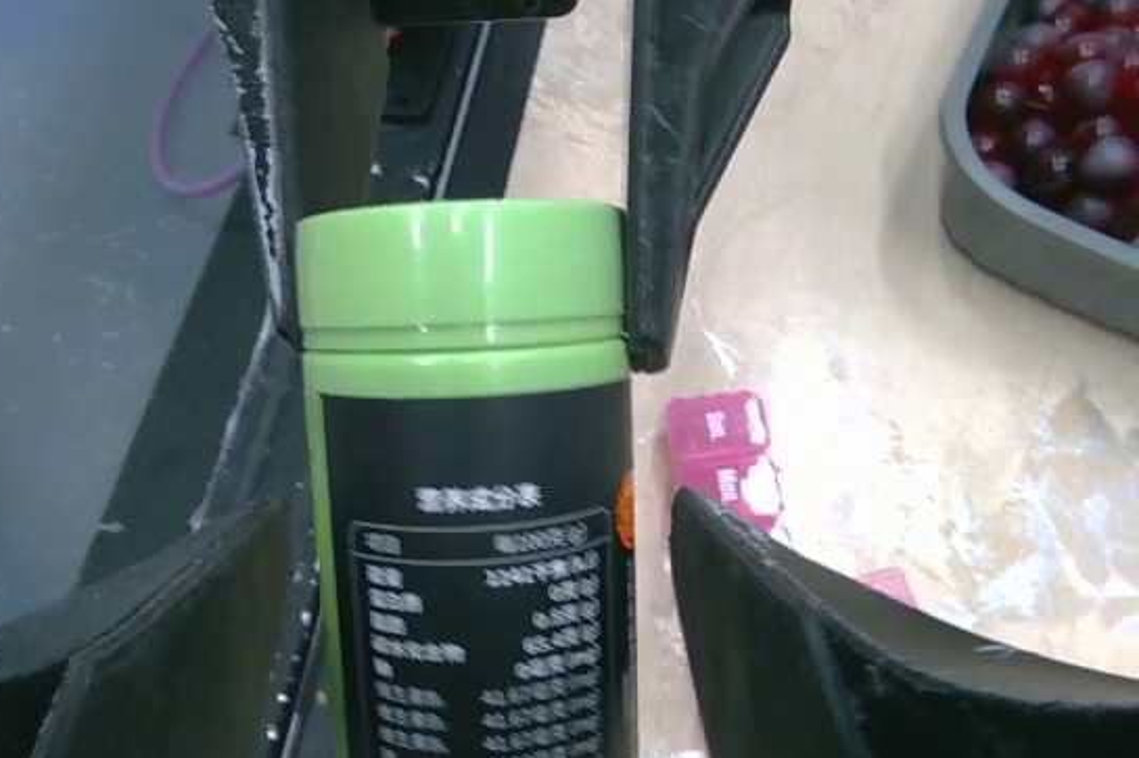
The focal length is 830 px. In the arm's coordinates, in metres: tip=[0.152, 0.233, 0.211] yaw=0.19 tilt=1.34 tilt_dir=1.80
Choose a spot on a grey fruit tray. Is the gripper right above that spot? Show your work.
Grey fruit tray: pixel (1062, 262)
Where the gripper would land: (479, 510)
Gap right in the image: about 0.211 m
Gap up in the image: about 0.148 m
Image right, in the arm's axes = (cos(yaw), sin(yaw)) = (cos(0.19), sin(0.19)) = (0.982, 0.189)
Image up, in the arm's axes = (-sin(yaw), cos(yaw)) = (-0.189, 0.982)
Move = gap right * image right + gap up * image up = 0.211 * (0.982, 0.189) + 0.148 * (-0.189, 0.982) = (0.179, 0.185) m
Goal = tip + move = (0.152, 0.233) + (0.179, 0.185) = (0.331, 0.418) m
Distance to move = sqrt(0.179^2 + 0.185^2) = 0.257 m
Lined up (within 0.02 m)? 0.257 >= 0.02, so no
